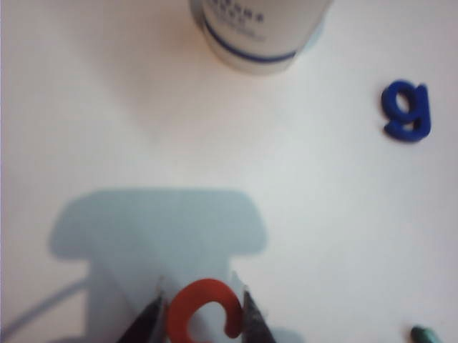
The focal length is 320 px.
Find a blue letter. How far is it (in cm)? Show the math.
Location: (407, 108)
Opposite edges: (384, 113), (429, 108)
Size in pixels = √((429 - 384)² + (113 - 108)²) = 45 px
Actual size ≈ 2.2 cm
Depth = focal length · actual size / size in pixels = 320 · 2.2 / 45 = 15.6 cm
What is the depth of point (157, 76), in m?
0.15
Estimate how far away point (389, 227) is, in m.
0.15
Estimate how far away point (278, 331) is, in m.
0.13
